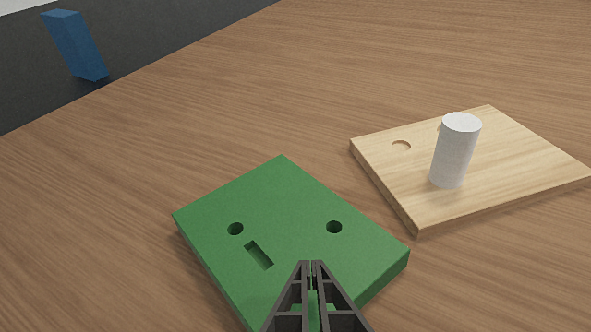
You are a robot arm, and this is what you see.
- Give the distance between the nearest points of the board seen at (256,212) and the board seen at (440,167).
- 2 centimeters
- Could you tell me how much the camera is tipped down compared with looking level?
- 40 deg
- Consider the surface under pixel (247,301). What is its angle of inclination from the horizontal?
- 0 deg
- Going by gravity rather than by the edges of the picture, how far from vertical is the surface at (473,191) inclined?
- 90 deg
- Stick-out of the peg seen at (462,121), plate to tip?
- 5 centimeters
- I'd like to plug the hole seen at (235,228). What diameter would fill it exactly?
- 1 centimeter
